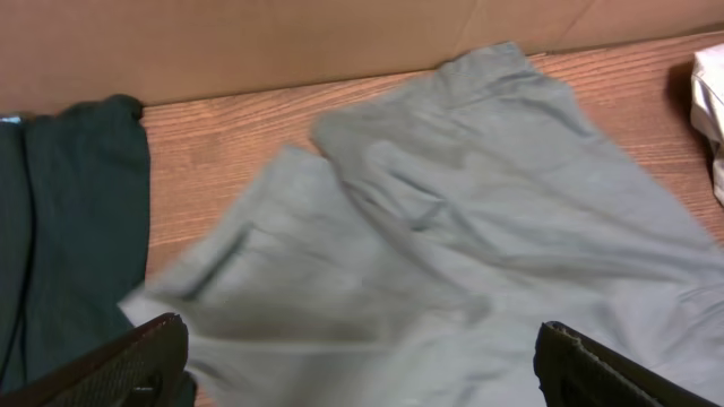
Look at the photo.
* **approach-axis distance from the gripper tips to the grey cloth at pixel (378, 276) (cm):** 26
* **the grey cloth at pixel (378, 276) left-right relation to gripper:** right
